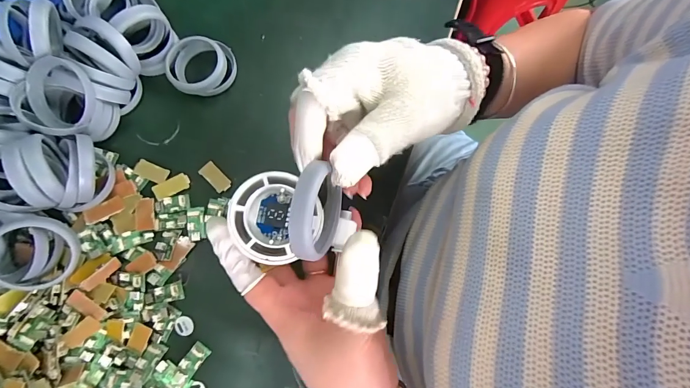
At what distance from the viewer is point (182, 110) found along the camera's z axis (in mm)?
349

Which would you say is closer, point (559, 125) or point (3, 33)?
point (559, 125)

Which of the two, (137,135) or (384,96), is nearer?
(384,96)

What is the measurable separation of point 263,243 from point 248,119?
0.188m

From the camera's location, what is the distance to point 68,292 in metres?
0.290

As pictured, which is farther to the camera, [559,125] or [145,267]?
[145,267]

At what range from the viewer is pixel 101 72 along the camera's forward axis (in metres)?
0.302

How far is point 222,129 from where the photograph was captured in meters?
0.344

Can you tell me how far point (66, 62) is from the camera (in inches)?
11.34

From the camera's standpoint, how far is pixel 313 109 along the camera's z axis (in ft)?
0.642

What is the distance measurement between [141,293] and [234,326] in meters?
0.084

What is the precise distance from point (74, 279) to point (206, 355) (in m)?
0.127

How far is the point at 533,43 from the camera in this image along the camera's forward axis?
0.293 meters

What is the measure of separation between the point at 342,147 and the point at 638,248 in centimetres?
15.2

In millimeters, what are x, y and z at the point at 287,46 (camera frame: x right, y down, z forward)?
(-64, -163, 375)

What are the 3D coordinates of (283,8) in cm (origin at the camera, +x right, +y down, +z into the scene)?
(-7.0, -21.3, 38.9)

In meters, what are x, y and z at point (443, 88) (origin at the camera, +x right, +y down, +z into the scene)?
(0.061, -0.066, 0.211)

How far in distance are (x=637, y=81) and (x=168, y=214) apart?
36.3 centimetres

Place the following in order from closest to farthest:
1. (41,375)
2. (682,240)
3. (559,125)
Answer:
1. (682,240)
2. (559,125)
3. (41,375)

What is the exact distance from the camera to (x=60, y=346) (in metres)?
0.278

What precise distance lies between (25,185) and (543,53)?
0.437 metres

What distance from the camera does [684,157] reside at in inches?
6.30

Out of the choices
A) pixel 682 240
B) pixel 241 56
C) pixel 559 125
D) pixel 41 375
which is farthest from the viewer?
pixel 241 56
